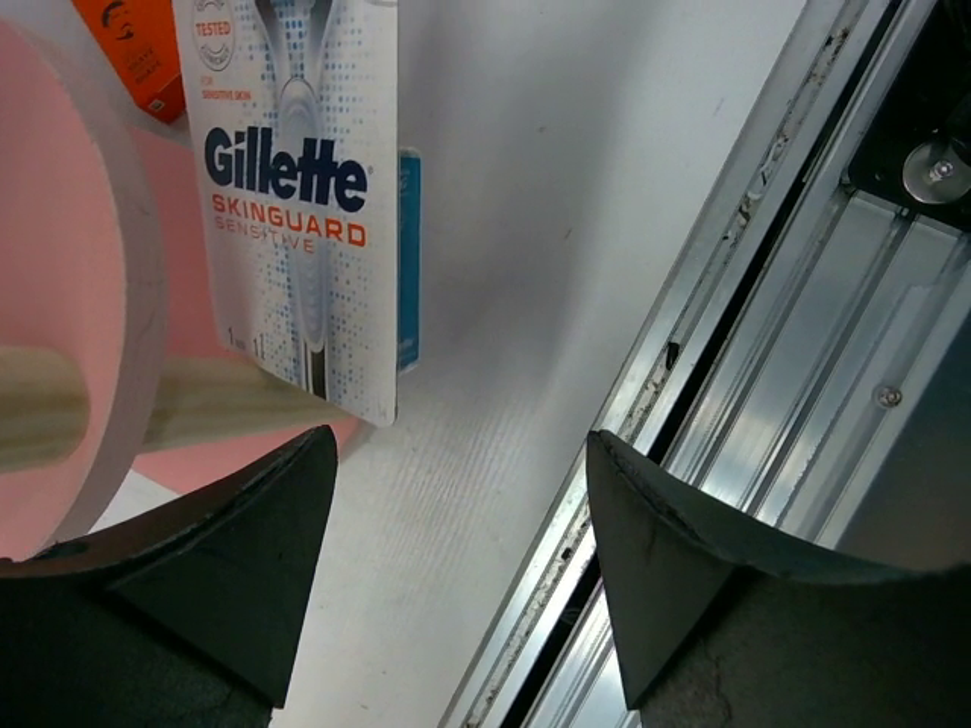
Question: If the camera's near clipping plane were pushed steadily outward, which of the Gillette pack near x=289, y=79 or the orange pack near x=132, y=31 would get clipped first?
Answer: the Gillette pack

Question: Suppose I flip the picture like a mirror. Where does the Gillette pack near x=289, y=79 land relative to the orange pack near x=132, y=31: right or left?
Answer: left

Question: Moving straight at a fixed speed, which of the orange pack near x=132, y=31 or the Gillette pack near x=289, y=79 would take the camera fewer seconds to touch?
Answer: the Gillette pack

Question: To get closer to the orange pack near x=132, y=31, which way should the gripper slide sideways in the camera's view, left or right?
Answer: left

